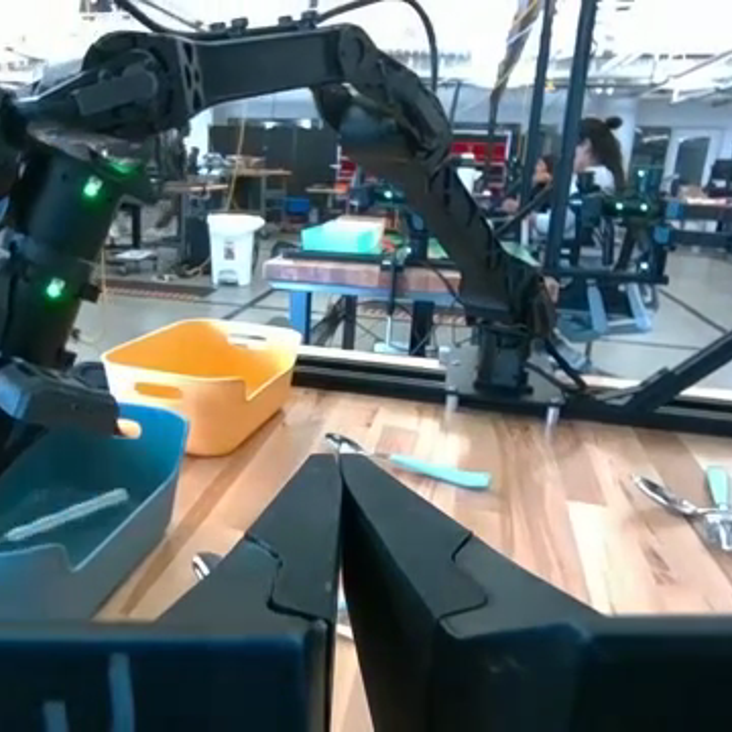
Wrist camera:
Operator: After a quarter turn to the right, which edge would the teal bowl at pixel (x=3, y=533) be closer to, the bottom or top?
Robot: top
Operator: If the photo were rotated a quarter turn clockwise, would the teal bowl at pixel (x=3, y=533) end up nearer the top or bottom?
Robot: top
